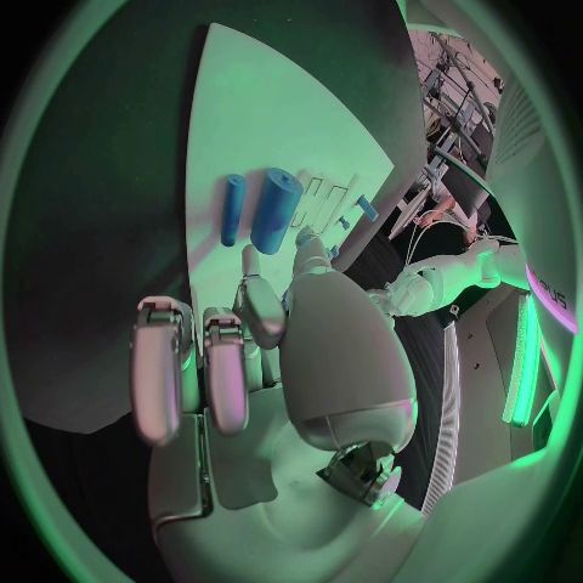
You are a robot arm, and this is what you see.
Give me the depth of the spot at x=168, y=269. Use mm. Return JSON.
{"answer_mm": 123}
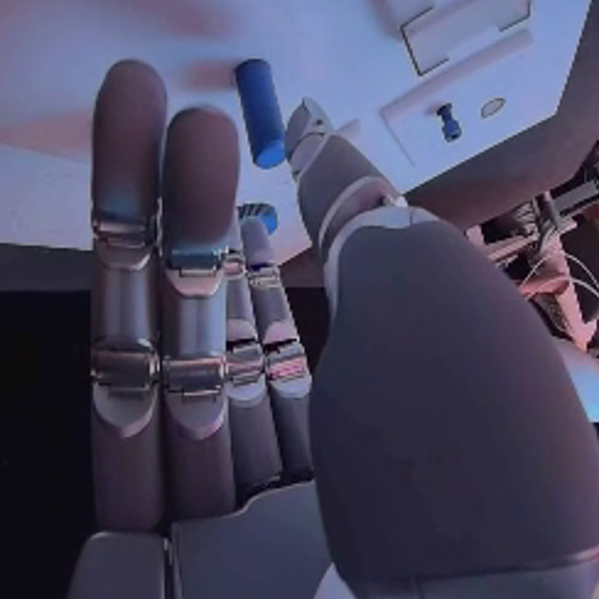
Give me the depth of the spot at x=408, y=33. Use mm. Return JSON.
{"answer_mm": 122}
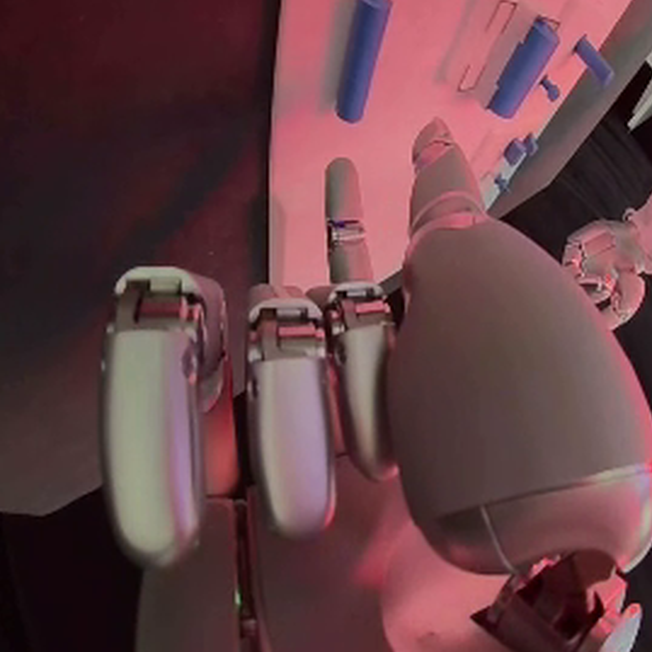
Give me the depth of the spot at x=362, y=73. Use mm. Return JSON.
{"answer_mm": 118}
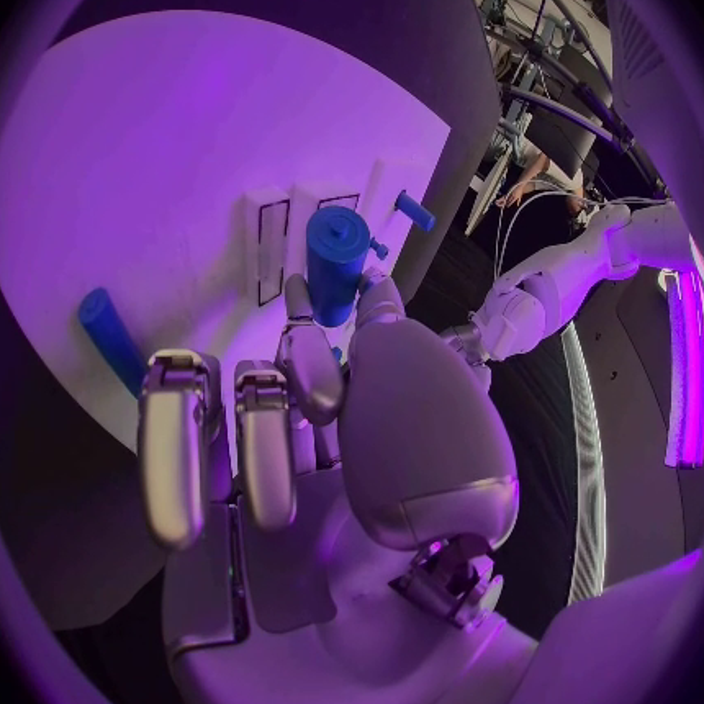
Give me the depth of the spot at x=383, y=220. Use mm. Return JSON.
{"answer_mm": 212}
